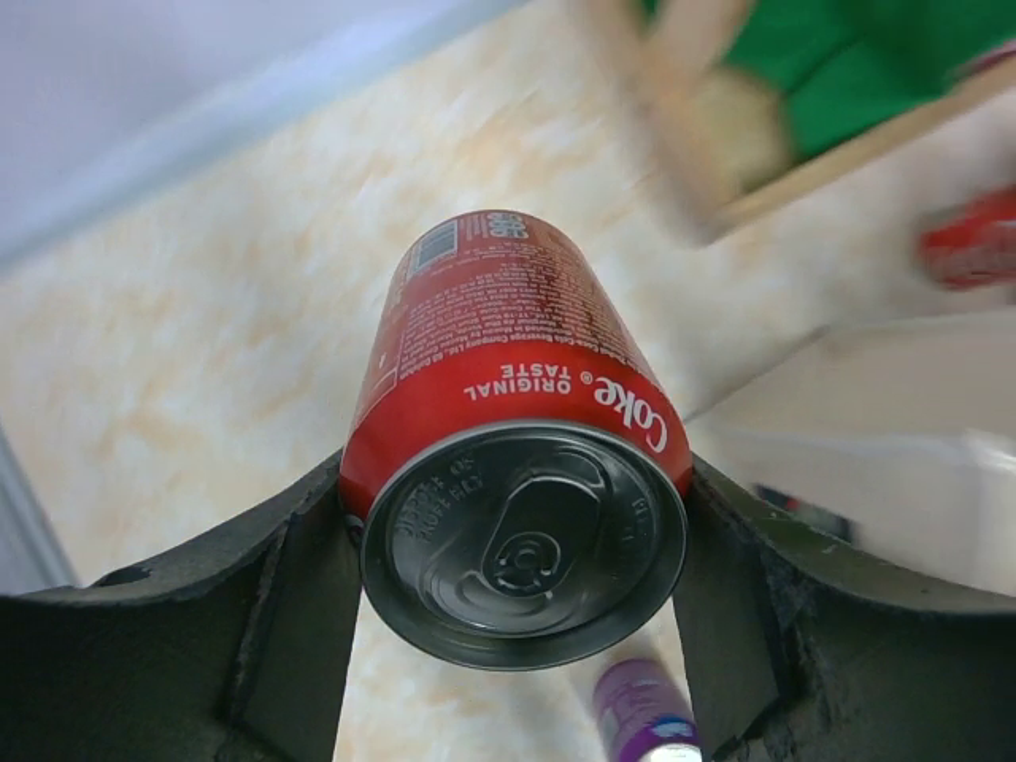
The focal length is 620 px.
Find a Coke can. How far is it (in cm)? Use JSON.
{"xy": [516, 467], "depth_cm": 9.7}
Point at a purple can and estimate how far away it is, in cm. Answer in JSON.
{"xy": [643, 715], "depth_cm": 36.5}
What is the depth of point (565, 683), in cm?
45.2
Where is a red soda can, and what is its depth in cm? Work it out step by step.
Location: (969, 242)
Endpoints: (967, 205), (967, 289)
Size in pixels = 289 - 205 = 84 px
Physical size ≈ 6.0 cm
Depth = focal length * physical size / size in pixels = 620 * 6.0 / 84 = 44.3 cm
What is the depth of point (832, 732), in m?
0.07
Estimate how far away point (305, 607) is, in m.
0.09
